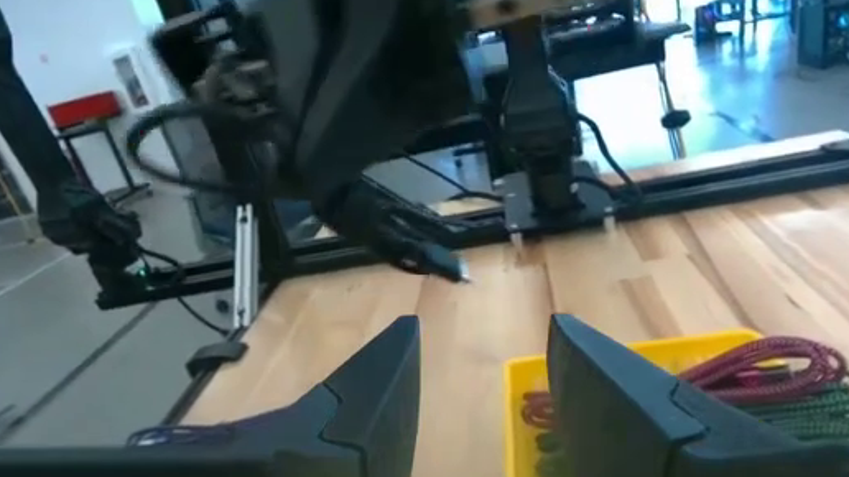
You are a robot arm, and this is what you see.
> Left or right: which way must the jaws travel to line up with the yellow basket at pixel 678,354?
right
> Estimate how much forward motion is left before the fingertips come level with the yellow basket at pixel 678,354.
7.2in
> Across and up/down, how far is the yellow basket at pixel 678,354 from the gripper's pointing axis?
5.3in to the right / 4.7in down
